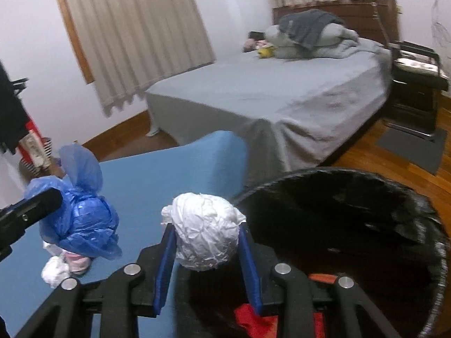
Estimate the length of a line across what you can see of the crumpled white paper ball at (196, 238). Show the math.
Physical span ≈ 4.5 cm
Edges: (187, 268), (210, 194)
Span in the image = √((210 − 187)² + (268 − 194)²) = 77 px
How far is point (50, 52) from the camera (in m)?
1.66
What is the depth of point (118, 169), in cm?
56.2
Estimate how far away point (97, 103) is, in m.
2.23
